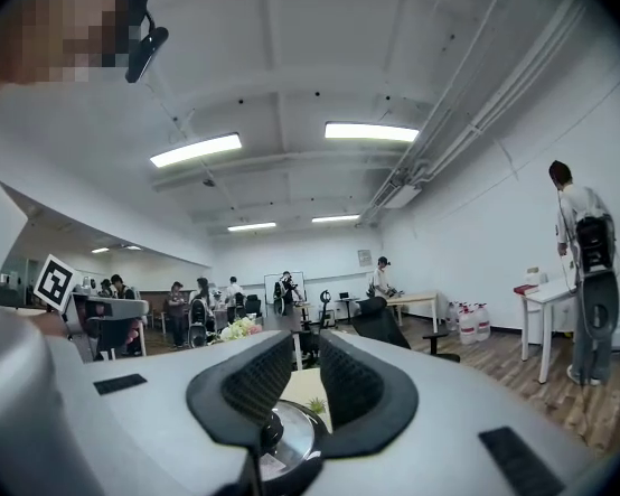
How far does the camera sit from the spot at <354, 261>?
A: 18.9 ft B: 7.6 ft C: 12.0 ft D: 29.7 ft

A

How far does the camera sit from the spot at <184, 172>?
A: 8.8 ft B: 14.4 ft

A

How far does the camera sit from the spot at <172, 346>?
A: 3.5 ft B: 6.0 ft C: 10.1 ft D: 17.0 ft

C

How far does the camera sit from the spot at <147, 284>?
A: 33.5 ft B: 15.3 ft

B

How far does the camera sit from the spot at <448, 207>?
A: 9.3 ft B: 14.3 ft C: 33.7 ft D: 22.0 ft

A

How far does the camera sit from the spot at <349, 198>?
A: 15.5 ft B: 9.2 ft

A

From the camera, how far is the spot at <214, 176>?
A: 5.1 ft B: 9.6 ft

B

